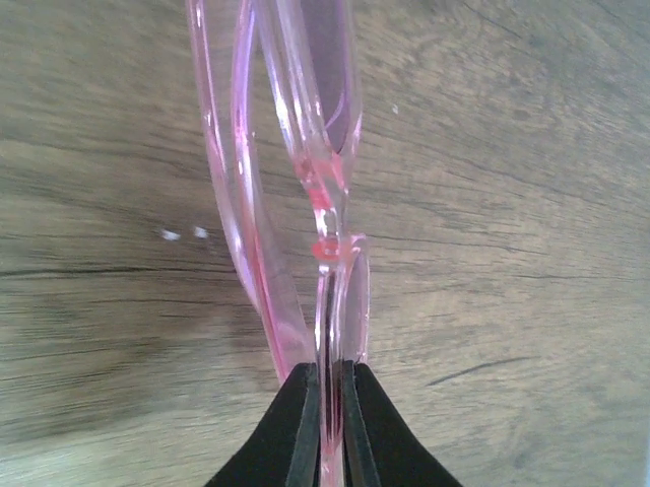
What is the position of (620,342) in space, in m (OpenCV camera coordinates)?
(0.192, 0.064, 0.253)

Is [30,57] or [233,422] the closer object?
[30,57]

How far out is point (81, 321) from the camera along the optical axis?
0.321 ft

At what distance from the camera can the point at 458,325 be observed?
170 mm

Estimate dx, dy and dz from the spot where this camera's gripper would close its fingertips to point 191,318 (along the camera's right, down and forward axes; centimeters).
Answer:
(-3.9, -1.3, 1.7)

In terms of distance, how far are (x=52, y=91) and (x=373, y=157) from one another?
0.09 meters

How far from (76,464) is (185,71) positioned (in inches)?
4.16

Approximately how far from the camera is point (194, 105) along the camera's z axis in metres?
0.11

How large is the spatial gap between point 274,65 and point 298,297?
0.07m

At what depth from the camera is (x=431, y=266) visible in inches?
6.24

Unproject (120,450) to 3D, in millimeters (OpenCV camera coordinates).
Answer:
(-54, 56, 105)

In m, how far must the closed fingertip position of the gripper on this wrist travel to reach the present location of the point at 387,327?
0.06

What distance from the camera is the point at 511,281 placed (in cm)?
18.7

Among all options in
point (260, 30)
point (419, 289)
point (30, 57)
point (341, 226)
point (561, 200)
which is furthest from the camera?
point (561, 200)

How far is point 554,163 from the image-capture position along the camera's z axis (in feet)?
0.65

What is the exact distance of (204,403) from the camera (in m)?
0.12

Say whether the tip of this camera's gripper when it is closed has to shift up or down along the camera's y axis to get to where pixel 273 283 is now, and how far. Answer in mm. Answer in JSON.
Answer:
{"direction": "up", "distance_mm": 22}

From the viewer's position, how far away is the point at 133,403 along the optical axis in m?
0.11

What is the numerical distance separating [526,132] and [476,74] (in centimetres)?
4.2

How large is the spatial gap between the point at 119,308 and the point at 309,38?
0.10m

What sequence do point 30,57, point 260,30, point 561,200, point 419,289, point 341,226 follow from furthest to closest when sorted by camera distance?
point 561,200 → point 419,289 → point 341,226 → point 260,30 → point 30,57

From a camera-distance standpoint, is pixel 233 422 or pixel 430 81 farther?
pixel 430 81

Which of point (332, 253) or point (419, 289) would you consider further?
point (419, 289)

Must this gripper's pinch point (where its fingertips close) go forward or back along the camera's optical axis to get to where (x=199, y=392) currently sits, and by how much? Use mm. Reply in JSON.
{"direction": "forward", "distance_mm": 20}

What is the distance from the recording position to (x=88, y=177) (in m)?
0.10

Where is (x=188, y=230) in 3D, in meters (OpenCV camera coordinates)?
(-0.037, -0.003, 0.109)

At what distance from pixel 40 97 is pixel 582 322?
0.872 feet
